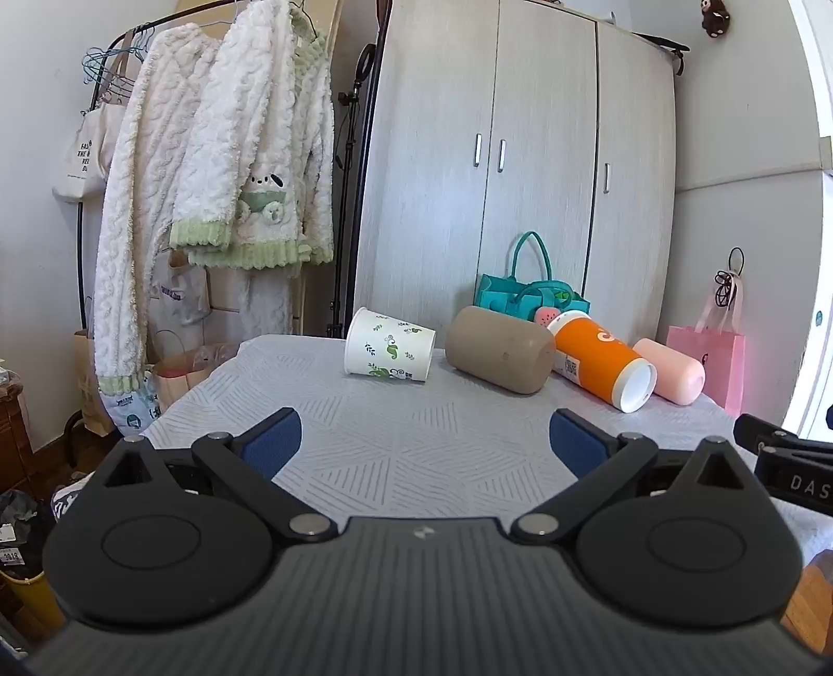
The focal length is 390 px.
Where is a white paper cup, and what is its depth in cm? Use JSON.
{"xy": [383, 346], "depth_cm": 35.9}
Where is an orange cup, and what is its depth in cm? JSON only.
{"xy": [591, 358], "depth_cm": 38.7}
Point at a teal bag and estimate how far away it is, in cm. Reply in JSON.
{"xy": [501, 294], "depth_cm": 91.0}
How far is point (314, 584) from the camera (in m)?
0.045
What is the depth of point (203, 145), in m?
0.559
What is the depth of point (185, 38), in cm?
60.5
